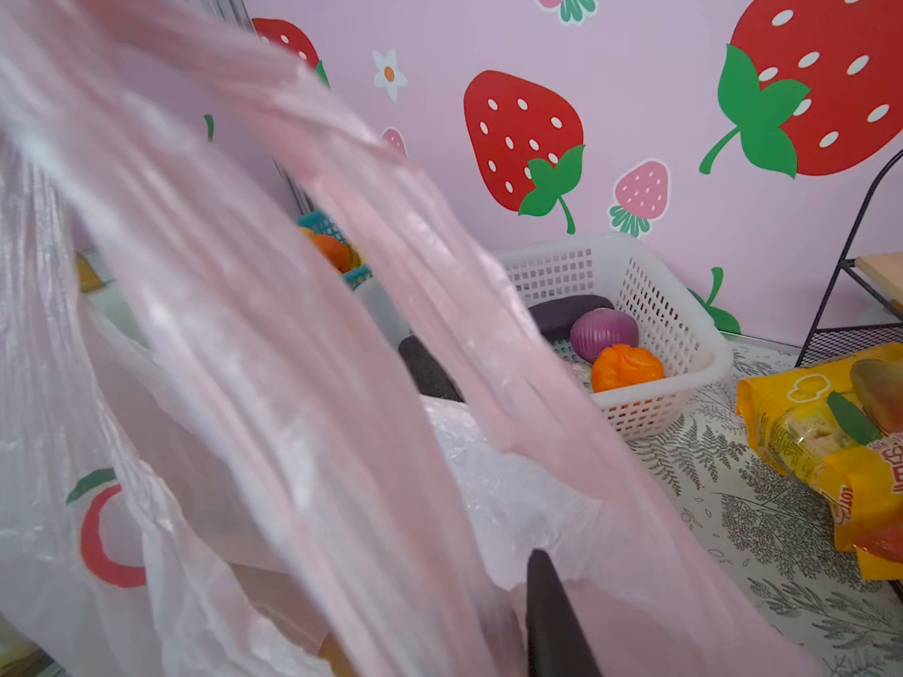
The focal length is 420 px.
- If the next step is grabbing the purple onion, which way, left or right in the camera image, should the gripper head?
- right
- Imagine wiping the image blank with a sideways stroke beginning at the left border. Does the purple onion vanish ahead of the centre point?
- no
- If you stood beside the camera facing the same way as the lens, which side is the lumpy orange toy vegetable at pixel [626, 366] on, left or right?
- right
